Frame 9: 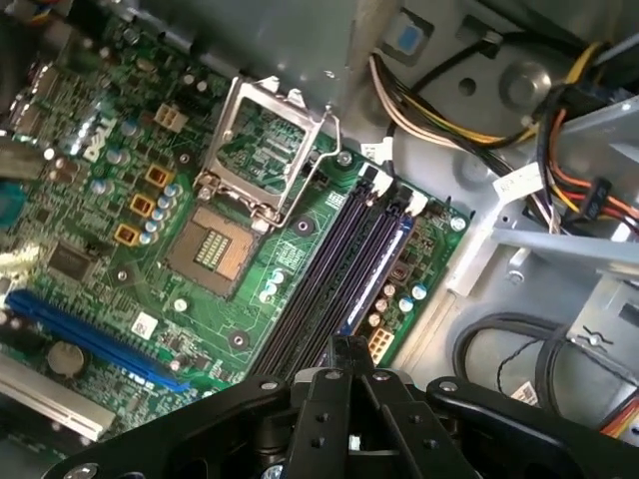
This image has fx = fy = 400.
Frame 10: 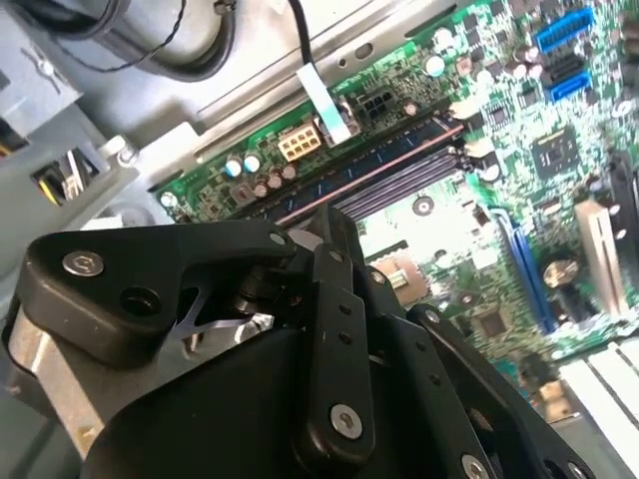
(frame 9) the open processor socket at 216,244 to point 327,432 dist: 152 millimeters.
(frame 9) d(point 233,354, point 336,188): 111 millimeters.
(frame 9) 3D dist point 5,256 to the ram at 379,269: 210 millimeters.
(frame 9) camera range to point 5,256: 221 millimeters.
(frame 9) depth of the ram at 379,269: 197 millimeters.
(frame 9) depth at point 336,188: 216 millimeters.
